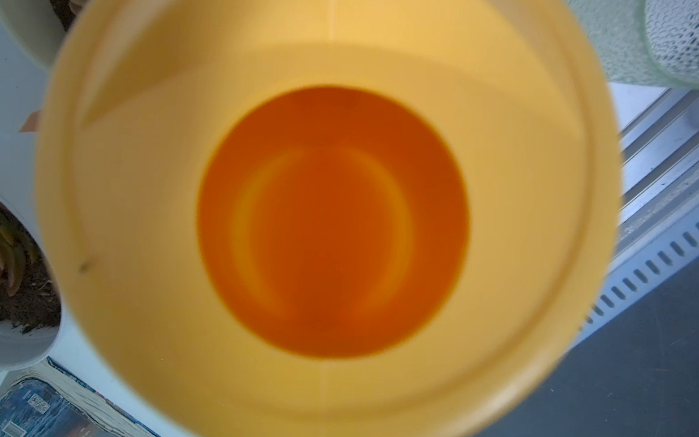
Where along the depth axis is pixel (625,145), counting from the camera?
Answer: About 0.255m.
Pixel (601,367) — depth?
Answer: About 0.333m.
farther from camera: pixel (57,377) than pixel (52,306)? (Y/N)
Answer: Y.
Has pixel (630,67) got more than 0.31m of space between it and the camera? (Y/N)
Answer: N.
How far does pixel (370,411) lie from the point of view of this shot?
Answer: About 0.060m.
So is pixel (627,268) further from the camera than 0.68m, would you say? (Y/N)
Answer: N.
